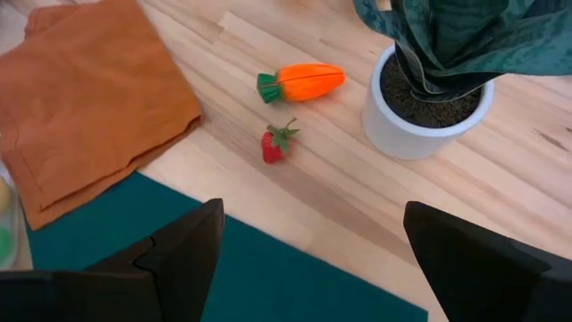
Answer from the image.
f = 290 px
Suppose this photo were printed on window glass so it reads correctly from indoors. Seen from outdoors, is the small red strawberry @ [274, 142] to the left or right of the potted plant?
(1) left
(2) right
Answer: 2
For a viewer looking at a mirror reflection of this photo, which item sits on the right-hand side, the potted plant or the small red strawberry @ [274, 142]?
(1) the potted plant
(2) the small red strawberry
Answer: 2
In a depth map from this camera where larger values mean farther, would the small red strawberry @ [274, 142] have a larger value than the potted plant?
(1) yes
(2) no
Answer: 1
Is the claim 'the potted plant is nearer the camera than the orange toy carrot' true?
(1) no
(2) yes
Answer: 2
